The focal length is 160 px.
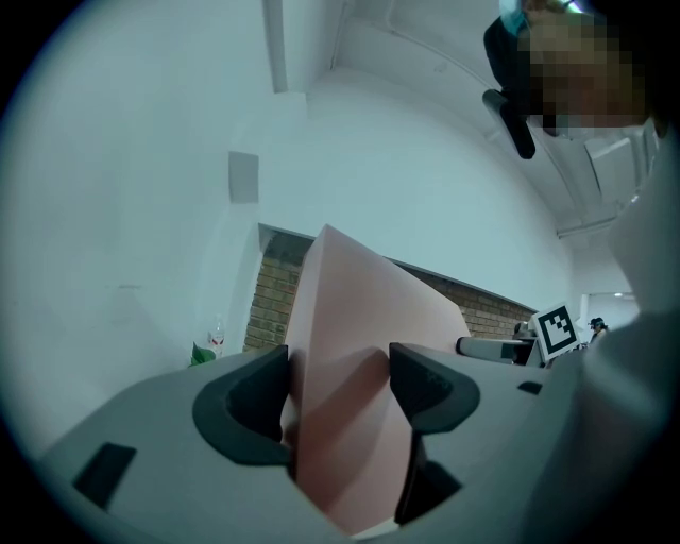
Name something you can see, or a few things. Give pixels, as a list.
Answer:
- folder (361,350)

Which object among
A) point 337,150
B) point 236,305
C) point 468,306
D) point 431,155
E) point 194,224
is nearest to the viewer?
point 194,224

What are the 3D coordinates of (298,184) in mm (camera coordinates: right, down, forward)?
(-210, -437, 738)

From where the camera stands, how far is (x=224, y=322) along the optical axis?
0.598m

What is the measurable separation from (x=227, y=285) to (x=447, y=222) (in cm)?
124.6

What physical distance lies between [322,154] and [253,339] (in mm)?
1108

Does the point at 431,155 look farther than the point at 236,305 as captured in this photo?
Yes

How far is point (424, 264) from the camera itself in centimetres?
83.3

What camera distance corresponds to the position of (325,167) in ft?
2.515

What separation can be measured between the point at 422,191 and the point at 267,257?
0.996 meters

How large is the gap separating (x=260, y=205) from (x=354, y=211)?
1.521 feet

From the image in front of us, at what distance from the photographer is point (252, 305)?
2.716 feet

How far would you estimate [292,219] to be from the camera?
2.402 feet

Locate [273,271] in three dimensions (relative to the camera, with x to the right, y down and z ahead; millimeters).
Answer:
(-369, 2, 859)

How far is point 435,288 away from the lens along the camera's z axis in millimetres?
1004

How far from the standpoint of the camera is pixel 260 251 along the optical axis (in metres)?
0.830

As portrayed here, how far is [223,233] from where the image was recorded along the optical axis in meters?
0.622

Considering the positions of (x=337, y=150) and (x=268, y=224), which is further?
(x=337, y=150)
